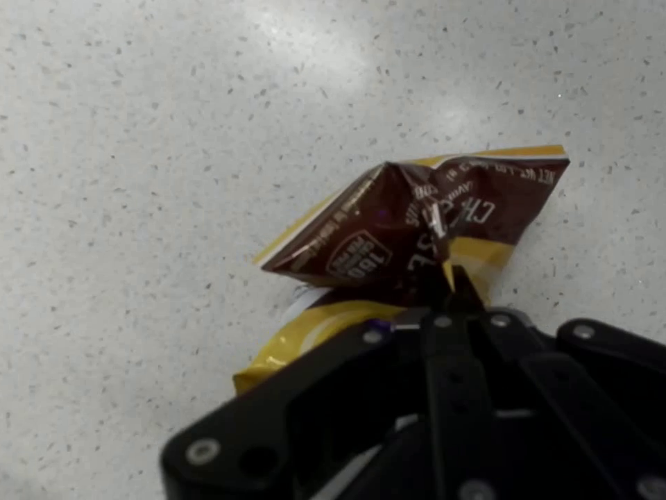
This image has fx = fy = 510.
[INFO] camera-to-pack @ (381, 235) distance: 15.6 cm.
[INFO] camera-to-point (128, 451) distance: 22.9 cm.
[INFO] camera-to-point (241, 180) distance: 22.1 cm.
